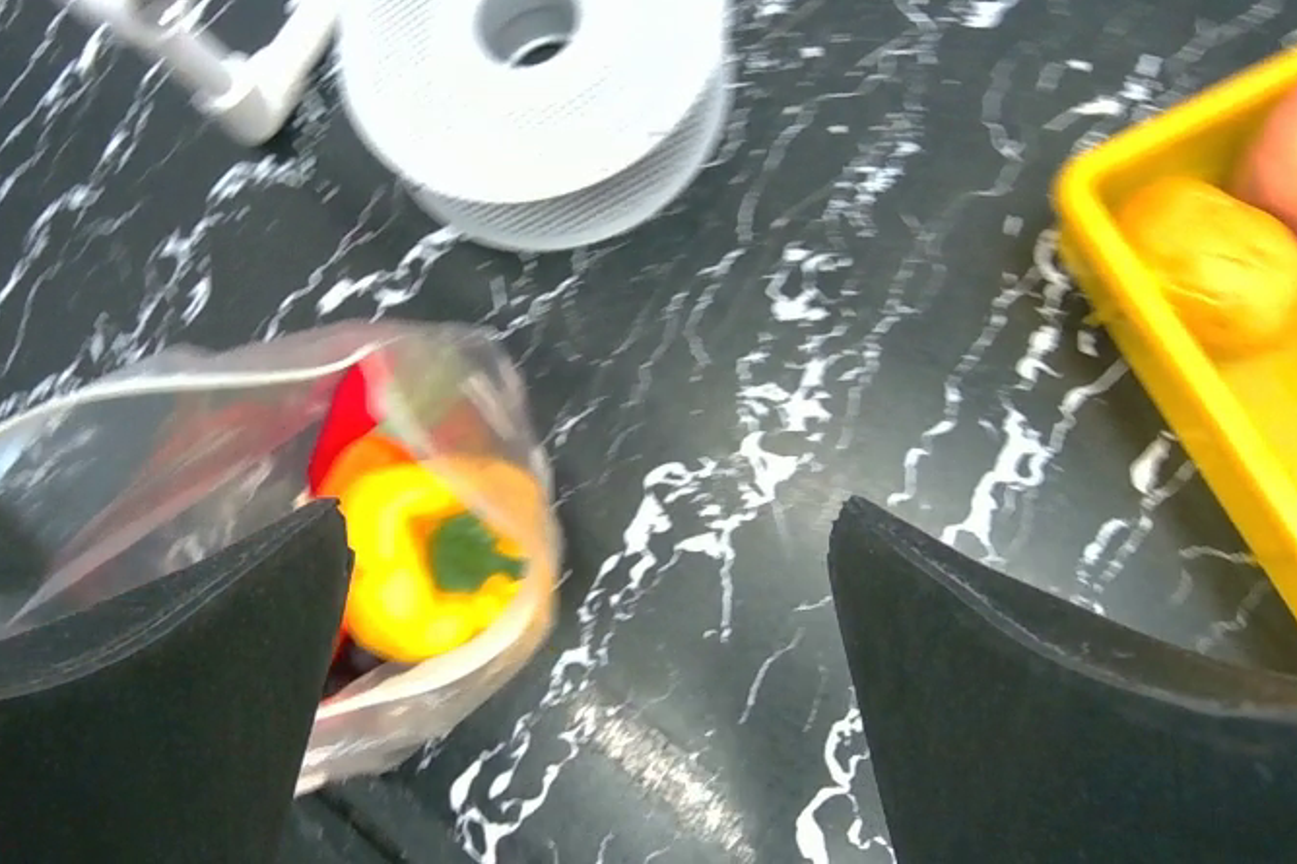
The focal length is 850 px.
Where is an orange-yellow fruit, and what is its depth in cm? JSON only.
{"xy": [1239, 276], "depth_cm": 34.5}
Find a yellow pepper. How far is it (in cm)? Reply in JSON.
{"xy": [439, 564], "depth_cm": 27.8}
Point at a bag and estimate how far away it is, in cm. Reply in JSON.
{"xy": [140, 470], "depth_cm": 25.8}
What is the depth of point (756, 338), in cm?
43.5
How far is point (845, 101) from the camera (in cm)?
45.1
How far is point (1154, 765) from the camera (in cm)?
6.3
